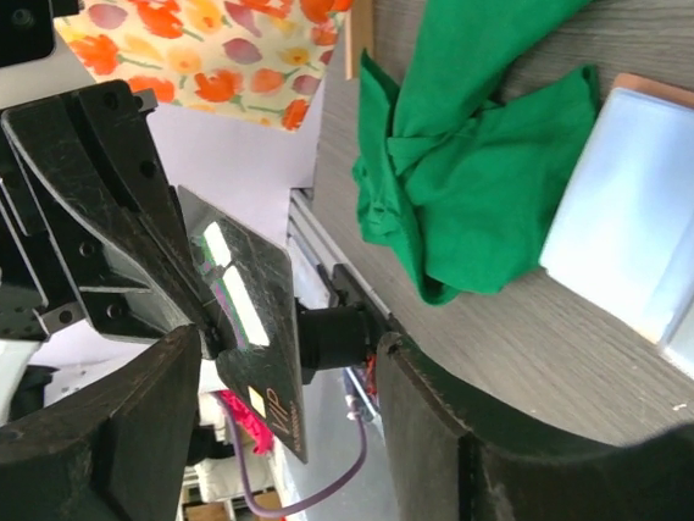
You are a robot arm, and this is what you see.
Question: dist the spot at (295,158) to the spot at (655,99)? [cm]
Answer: 57.5 cm.

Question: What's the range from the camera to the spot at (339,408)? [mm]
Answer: 632 mm.

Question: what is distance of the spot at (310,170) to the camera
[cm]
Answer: 78.4 cm.

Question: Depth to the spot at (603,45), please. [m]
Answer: 0.277 m.

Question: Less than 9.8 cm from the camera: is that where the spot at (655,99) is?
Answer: No.

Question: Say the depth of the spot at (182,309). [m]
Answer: 0.180 m.

